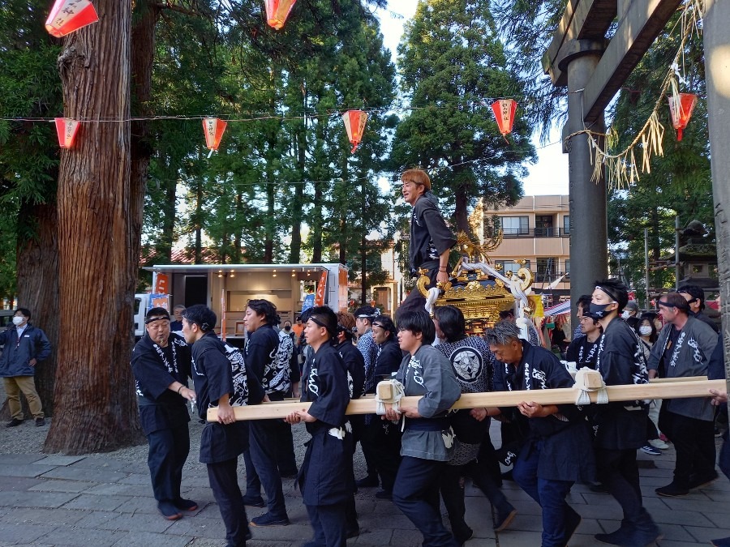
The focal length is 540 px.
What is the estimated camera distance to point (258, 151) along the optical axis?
72.7 ft

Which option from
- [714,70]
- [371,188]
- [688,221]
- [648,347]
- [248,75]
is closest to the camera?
[714,70]

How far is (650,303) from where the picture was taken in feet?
60.2

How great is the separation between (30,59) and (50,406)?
214 inches

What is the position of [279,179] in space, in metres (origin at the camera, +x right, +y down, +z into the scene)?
(-3.35, -3.68, 21.33)

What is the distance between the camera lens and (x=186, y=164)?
397 inches

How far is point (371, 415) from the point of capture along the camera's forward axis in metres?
4.76

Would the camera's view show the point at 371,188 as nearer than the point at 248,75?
No

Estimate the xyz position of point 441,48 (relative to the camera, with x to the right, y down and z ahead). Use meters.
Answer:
(2.86, -8.43, 20.36)

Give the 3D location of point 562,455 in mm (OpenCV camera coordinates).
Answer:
(1294, 1190, 3568)

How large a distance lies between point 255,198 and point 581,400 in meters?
19.9

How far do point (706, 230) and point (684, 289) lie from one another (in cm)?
851

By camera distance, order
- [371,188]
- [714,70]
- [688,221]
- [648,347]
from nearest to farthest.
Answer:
[714,70] < [648,347] < [688,221] < [371,188]

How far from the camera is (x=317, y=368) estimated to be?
12.2 ft

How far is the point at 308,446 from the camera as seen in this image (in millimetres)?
3805

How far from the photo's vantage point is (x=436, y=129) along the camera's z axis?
1941cm

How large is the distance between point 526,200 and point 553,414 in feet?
125

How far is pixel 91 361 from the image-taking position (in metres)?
6.80

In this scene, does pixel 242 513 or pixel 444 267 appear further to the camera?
pixel 444 267

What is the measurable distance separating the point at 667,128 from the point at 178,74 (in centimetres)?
876

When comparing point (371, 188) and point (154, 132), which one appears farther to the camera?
point (371, 188)

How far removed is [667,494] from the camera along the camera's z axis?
5.12m

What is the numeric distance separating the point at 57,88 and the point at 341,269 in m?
10.8
